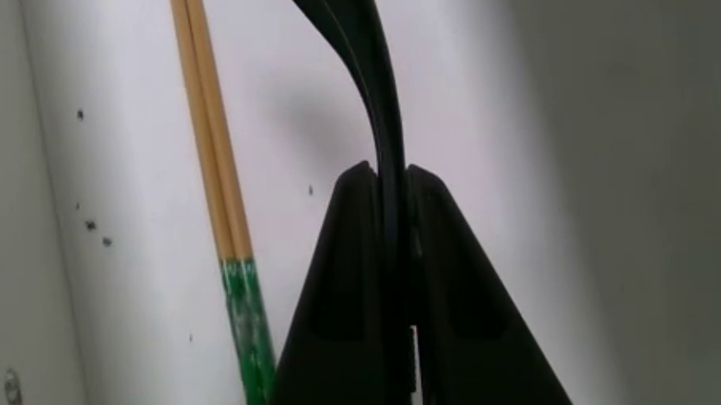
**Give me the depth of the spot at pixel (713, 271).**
0.253m.

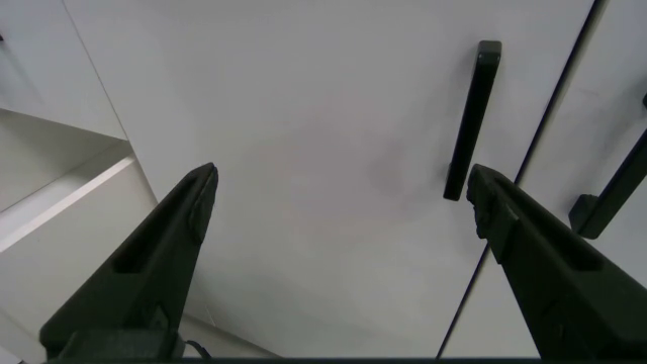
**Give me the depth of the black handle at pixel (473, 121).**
0.196m.

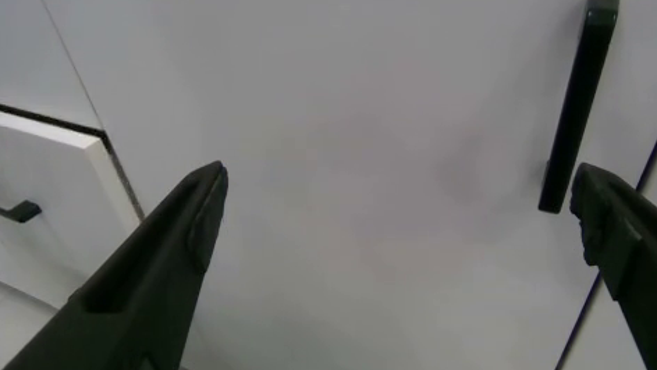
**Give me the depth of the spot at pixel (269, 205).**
0.359m.

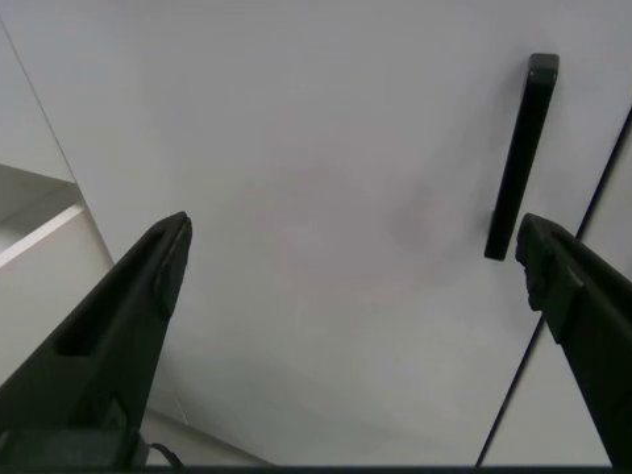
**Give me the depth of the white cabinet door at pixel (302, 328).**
0.376m.

